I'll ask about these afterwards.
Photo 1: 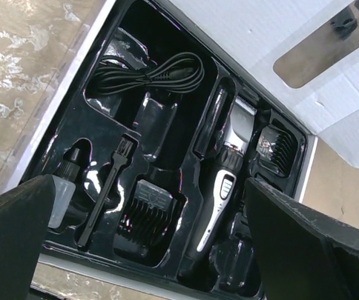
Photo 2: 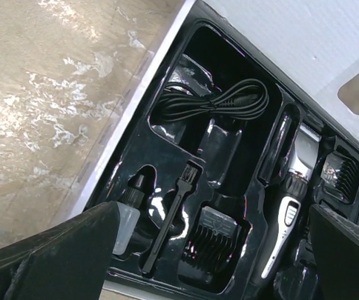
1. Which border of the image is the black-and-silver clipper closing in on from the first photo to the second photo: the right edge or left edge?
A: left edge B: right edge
B
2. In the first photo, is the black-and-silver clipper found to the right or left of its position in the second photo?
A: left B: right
A
